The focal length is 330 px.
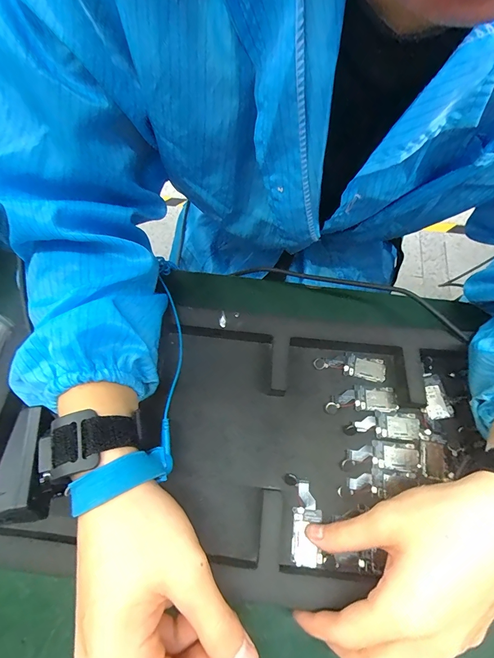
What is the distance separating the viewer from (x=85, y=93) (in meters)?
0.20

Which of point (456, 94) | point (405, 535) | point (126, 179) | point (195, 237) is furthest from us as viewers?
point (195, 237)

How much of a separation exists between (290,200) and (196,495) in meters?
0.25

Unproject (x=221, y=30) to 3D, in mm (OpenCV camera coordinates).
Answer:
(-14, -167, 182)

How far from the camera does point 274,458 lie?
27.8 centimetres

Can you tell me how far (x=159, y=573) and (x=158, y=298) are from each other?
7.70 inches

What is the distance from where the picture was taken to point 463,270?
1176mm

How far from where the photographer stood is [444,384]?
0.30 m

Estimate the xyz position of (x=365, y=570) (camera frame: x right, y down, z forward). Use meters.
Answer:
(0.089, 0.181, 0.245)

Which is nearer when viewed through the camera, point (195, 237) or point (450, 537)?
point (450, 537)

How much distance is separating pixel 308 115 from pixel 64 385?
23.0 centimetres

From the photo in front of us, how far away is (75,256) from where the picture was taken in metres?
0.26

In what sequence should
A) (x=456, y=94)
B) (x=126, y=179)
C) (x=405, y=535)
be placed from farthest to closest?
(x=126, y=179) > (x=405, y=535) > (x=456, y=94)

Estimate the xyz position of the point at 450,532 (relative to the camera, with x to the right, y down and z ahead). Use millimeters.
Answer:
(118, 118, 189)

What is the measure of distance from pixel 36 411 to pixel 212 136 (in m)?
0.23

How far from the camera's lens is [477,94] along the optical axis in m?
0.18

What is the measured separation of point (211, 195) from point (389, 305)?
0.728ft

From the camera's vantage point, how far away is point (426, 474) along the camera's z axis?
270 millimetres

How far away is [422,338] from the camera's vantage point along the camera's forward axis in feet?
0.98

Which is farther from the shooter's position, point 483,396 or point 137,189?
point 137,189

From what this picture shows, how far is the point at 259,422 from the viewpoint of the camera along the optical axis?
11.46 inches

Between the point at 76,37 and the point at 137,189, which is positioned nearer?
the point at 76,37

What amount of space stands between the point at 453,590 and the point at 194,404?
8.29 inches
